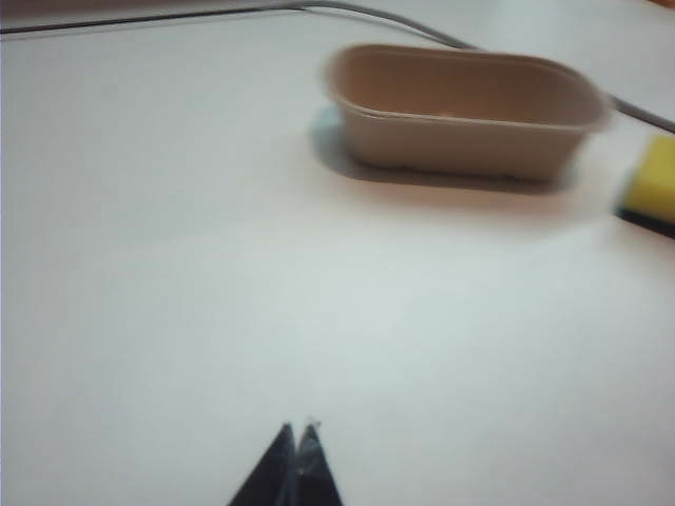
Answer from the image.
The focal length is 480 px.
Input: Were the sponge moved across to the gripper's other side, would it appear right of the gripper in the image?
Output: no
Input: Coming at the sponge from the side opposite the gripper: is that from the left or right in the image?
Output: right
